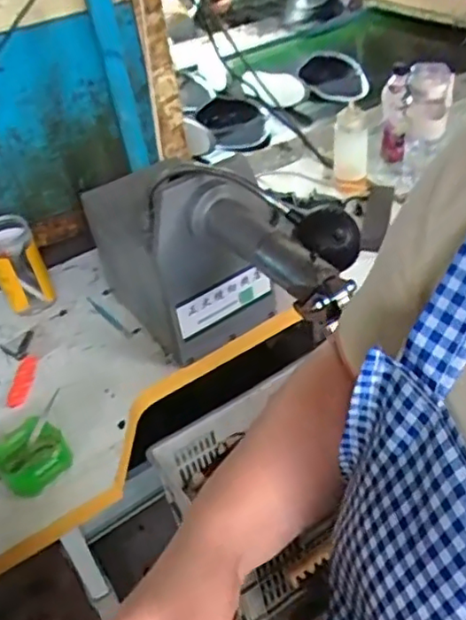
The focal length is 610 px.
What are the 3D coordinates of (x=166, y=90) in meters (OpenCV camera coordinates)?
(-0.143, -0.474, 1.332)

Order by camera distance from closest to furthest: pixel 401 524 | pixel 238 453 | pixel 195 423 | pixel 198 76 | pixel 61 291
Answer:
pixel 401 524 < pixel 238 453 < pixel 61 291 < pixel 195 423 < pixel 198 76

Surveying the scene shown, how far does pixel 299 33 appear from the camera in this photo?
8.800 ft

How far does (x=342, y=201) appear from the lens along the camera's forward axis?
4.338ft

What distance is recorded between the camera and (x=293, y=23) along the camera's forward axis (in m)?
2.67

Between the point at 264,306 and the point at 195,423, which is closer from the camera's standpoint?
the point at 264,306

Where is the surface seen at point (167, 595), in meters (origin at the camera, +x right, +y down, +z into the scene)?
(-0.032, 0.142, 0.300)

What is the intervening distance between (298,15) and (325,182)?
1.60m

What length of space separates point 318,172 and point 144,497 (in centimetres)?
91.3

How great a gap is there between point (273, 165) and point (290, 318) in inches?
24.45

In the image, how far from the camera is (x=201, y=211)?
80.1cm

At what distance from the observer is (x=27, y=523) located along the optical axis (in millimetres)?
814

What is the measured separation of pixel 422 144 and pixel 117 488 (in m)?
0.95

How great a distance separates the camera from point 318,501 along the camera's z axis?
1.320 ft

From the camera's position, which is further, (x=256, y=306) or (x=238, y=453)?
(x=256, y=306)

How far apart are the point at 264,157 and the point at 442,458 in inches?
56.80

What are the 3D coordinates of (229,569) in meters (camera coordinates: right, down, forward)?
(-0.002, 0.137, 0.317)

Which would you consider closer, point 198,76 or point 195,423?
point 195,423

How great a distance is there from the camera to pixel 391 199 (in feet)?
4.27

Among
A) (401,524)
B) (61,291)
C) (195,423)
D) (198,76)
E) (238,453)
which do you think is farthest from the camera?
(198,76)

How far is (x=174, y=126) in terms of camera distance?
4.748 feet

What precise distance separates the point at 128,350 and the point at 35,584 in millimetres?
714

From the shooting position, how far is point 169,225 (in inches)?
30.97
